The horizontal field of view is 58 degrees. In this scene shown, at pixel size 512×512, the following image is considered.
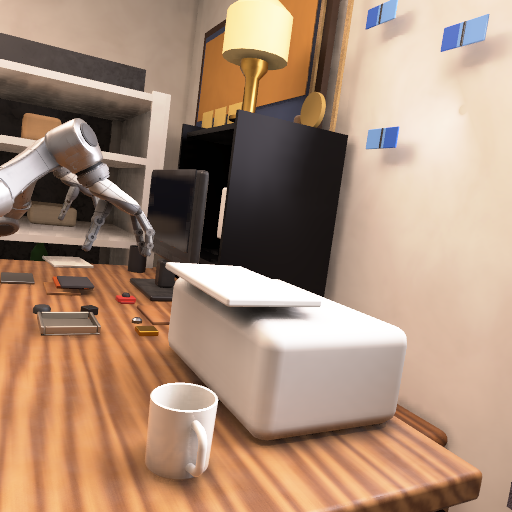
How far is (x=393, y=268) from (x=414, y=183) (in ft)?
1.04

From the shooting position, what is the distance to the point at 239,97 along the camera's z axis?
2.79 meters

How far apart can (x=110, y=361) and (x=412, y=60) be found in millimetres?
1478

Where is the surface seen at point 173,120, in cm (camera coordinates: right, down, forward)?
(-67.5, -110.8, 381.1)

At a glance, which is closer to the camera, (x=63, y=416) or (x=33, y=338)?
(x=63, y=416)

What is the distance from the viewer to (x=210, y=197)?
233.8cm

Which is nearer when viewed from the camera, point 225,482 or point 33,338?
point 225,482

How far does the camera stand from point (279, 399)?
0.70 m

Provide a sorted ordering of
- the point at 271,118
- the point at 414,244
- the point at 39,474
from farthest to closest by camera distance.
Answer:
1. the point at 271,118
2. the point at 414,244
3. the point at 39,474

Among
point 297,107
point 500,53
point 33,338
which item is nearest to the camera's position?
point 33,338

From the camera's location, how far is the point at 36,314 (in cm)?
122.1

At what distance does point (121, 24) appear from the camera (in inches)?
138.24

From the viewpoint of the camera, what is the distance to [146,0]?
3.57 m

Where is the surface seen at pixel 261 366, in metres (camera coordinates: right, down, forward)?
(0.008, 0.165, 0.694)

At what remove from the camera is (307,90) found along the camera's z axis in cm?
218.0

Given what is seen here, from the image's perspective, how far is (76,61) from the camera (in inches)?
106.72

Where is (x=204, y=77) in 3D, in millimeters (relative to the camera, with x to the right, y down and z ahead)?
(-367, -1272, 3320)

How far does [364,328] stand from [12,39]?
2.66 metres

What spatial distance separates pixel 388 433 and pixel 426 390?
2.763 feet

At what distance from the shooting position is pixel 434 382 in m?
1.53

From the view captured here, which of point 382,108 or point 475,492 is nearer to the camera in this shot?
point 475,492

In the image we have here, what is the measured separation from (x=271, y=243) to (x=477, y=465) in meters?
1.01

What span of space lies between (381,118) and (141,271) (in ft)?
3.85
